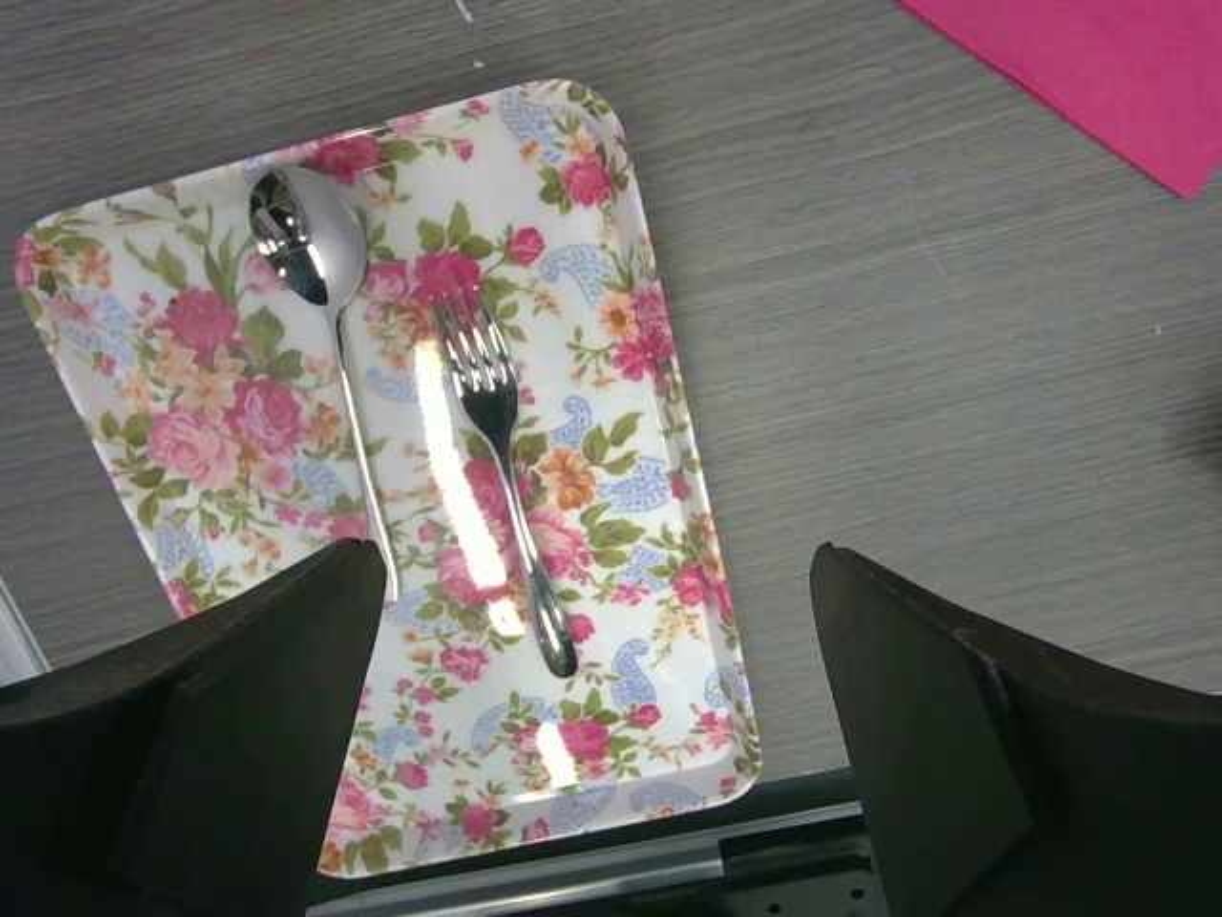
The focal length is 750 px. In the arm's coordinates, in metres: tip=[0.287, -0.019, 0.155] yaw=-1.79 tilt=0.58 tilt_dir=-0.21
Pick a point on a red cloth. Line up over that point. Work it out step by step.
Red cloth: at (1131, 67)
Spot straight below the gripper: (600, 404)
Offset right in the picture ≈ 0.179 m
Offset up in the picture ≈ 0.117 m
Picture right, in the arm's axes = (cos(yaw), sin(yaw)) = (cos(-1.79), sin(-1.79)) = (-0.217, -0.976)
Picture up, in the arm's axes = (-sin(yaw), cos(yaw)) = (0.976, -0.217)
Move = offset right × picture right + offset up × picture up = 0.179 × (-0.217, -0.976) + 0.117 × (0.976, -0.217) = (0.075, -0.200) m
New position = tip + move = (0.287, -0.019) + (0.075, -0.200) = (0.362, -0.219) m
Length of the move = √(0.075² + (-0.200)²) = 0.214 m
Lined up to begin with (within 0.02 m)? 0.214 ≥ 0.02, so no
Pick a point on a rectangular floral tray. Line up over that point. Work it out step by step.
Rectangular floral tray: at (197, 371)
Spot straight below the gripper: (600, 404)
Offset right in the picture ≈ -0.149 m
Offset up in the picture ≈ 0.012 m
Picture right, in the arm's axes = (cos(yaw), sin(yaw)) = (cos(-1.79), sin(-1.79)) = (-0.217, -0.976)
Picture up, in the arm's axes = (-sin(yaw), cos(yaw)) = (0.976, -0.217)
Move = offset right × picture right + offset up × picture up = -0.149 × (-0.217, -0.976) + 0.012 × (0.976, -0.217) = (0.044, 0.143) m
New position = tip + move = (0.287, -0.019) + (0.044, 0.143) = (0.331, 0.124) m
Length of the move = √(0.044² + 0.143²) = 0.150 m
Lined up to begin with (within 0.02 m)? 0.150 ≥ 0.02, so no
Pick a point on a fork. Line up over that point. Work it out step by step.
Fork: at (478, 358)
Spot straight below the gripper: (600, 404)
Offset right in the picture ≈ -0.045 m
Offset up in the picture ≈ 0.017 m
Picture right, in the arm's axes = (cos(yaw), sin(yaw)) = (cos(-1.79), sin(-1.79)) = (-0.217, -0.976)
Picture up, in the arm's axes = (-sin(yaw), cos(yaw)) = (0.976, -0.217)
Move = offset right × picture right + offset up × picture up = -0.045 × (-0.217, -0.976) + 0.017 × (0.976, -0.217) = (0.026, 0.040) m
New position = tip + move = (0.287, -0.019) + (0.026, 0.040) = (0.313, 0.021) m
Length of the move = √(0.026² + 0.040²) = 0.048 m
Lined up to begin with (within 0.02 m)? 0.048 ≥ 0.02, so no
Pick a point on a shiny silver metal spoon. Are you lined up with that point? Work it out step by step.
Shiny silver metal spoon: at (308, 230)
Spot straight below the gripper: (600, 404)
Offset right in the picture ≈ -0.092 m
Offset up in the picture ≈ 0.062 m
Picture right, in the arm's axes = (cos(yaw), sin(yaw)) = (cos(-1.79), sin(-1.79)) = (-0.217, -0.976)
Picture up, in the arm's axes = (-sin(yaw), cos(yaw)) = (0.976, -0.217)
Move = offset right × picture right + offset up × picture up = -0.092 × (-0.217, -0.976) + 0.062 × (0.976, -0.217) = (0.080, 0.076) m
New position = tip + move = (0.287, -0.019) + (0.080, 0.076) = (0.367, 0.057) m
Length of the move = √(0.080² + 0.076²) = 0.110 m
Lined up (within 0.02 m)? 0.110 ≥ 0.02, so no
